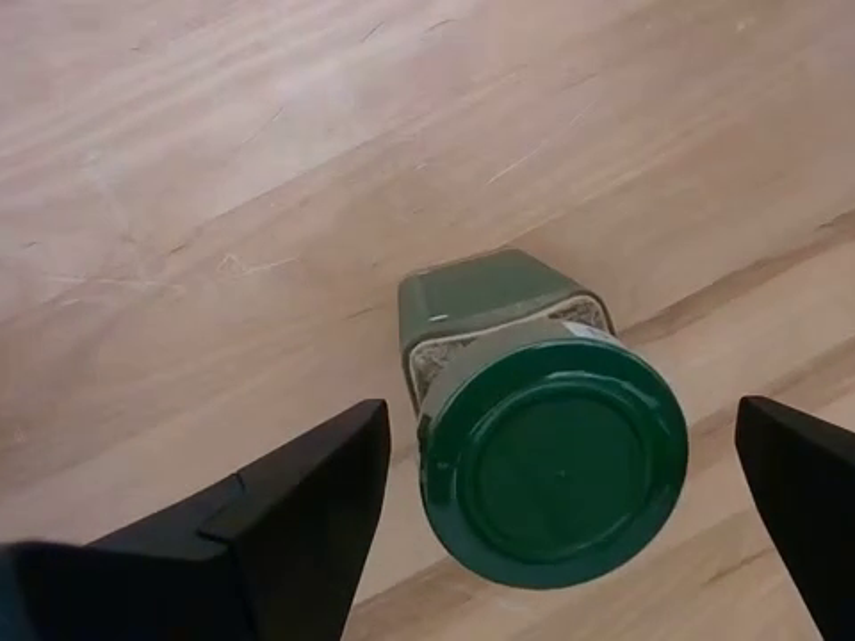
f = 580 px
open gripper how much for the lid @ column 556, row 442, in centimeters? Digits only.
4.3
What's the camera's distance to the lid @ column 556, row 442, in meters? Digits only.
0.089
